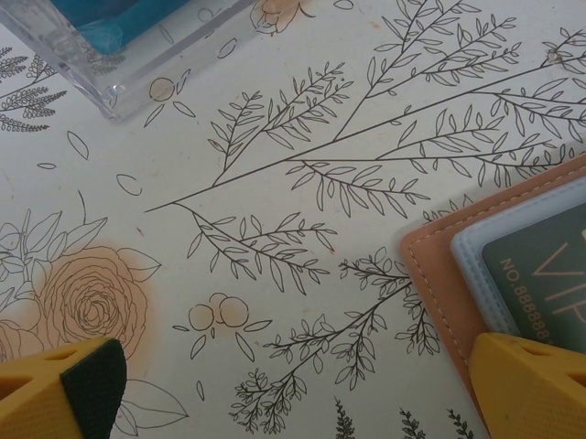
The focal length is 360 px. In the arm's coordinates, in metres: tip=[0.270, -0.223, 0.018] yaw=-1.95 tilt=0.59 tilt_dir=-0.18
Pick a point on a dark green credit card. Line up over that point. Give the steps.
Dark green credit card: pixel (536, 264)
Going straight down, the gripper lands at: (302, 344)
Gap right in the image ≈ 0.060 m
Gap up in the image ≈ 0.022 m
Image right, in the arm's axes = (cos(yaw), sin(yaw)) = (cos(-1.95), sin(-1.95)) = (-0.370, -0.929)
Image up, in the arm's axes = (-sin(yaw), cos(yaw)) = (0.929, -0.370)
Move = gap right * image right + gap up * image up = 0.060 * (-0.370, -0.929) + 0.022 * (0.929, -0.370) = (-0.002, -0.064) m
New position = tip + move = (0.270, -0.223) + (-0.002, -0.064) = (0.268, -0.287) m
Length of the move = sqrt((-0.002)^2 + (-0.064)^2) = 0.064 m
Lined up before the move (within 0.02 m)? 0.064 >= 0.02, so no
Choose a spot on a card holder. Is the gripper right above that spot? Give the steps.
Card holder: pixel (430, 262)
Going straight down, the gripper lands at: (302, 344)
Gap right in the image ≈ 0.037 m
Gap up in the image ≈ 0.022 m
Image right, in the arm's axes = (cos(yaw), sin(yaw)) = (cos(-1.95), sin(-1.95)) = (-0.370, -0.929)
Image up, in the arm's axes = (-sin(yaw), cos(yaw)) = (0.929, -0.370)
Move = gap right * image right + gap up * image up = 0.037 * (-0.370, -0.929) + 0.022 * (0.929, -0.370) = (0.007, -0.043) m
New position = tip + move = (0.270, -0.223) + (0.007, -0.043) = (0.277, -0.266) m
Length of the move = sqrt(0.007^2 + (-0.043)^2) = 0.044 m
Lined up (within 0.02 m)? 0.044 >= 0.02, so no
